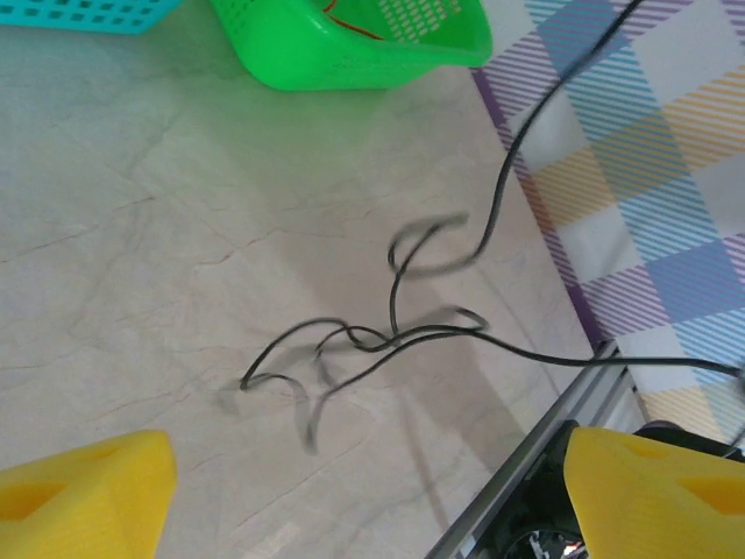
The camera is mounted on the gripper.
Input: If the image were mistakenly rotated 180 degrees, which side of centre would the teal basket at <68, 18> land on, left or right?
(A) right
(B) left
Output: A
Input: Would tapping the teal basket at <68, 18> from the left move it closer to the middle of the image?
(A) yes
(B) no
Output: A
